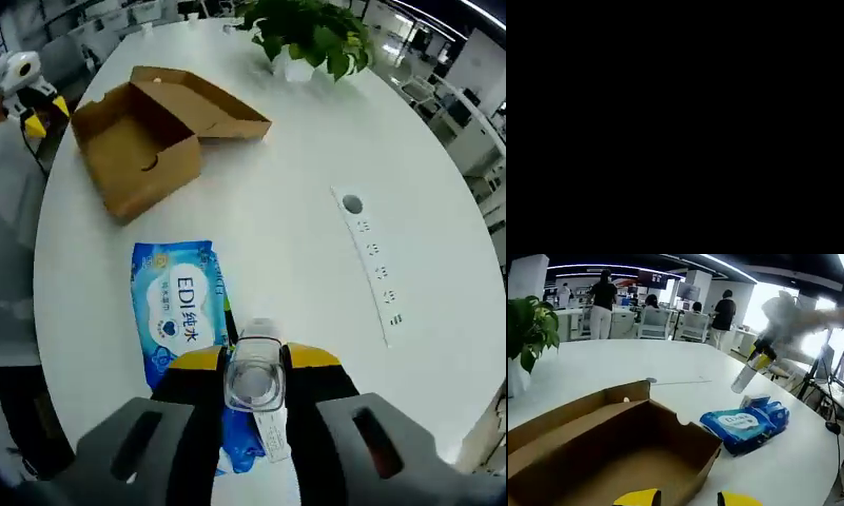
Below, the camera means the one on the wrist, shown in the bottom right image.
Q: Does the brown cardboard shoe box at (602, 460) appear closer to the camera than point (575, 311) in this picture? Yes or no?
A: yes
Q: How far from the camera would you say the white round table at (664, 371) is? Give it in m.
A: 0.69
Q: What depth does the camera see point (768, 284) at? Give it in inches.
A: 156
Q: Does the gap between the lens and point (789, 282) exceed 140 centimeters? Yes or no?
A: yes
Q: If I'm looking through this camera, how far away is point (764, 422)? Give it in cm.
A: 40
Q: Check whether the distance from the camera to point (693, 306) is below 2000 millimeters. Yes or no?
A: no
